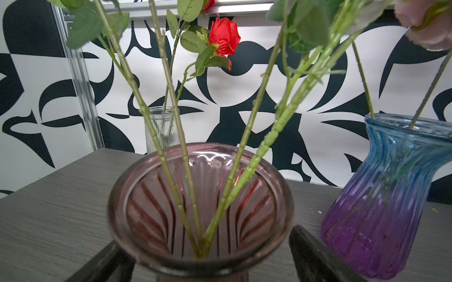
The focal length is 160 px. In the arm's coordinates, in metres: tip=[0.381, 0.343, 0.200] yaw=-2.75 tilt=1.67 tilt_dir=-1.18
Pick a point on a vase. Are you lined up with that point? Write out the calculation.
Vase: at (371, 220)
Where the gripper would land, going straight down: below the image
Offset right in the image: about 0.222 m
Offset up in the image: about 0.099 m
Image right, in the arm's axes = (cos(yaw), sin(yaw)) = (cos(-2.75), sin(-2.75)) = (-0.924, -0.382)
Image up, in the arm's axes = (-sin(yaw), cos(yaw)) = (0.382, -0.924)
Move = offset right * image right + offset up * image up = 0.222 * (-0.924, -0.382) + 0.099 * (0.382, -0.924) = (-0.167, -0.176) m
Goal = tip + move = (0.381, 0.343) + (-0.167, -0.176) = (0.214, 0.167) m
Length of the move = sqrt((-0.167)^2 + (-0.176)^2) = 0.243 m
Lined up (within 0.02 m)? 0.243 >= 0.02, so no
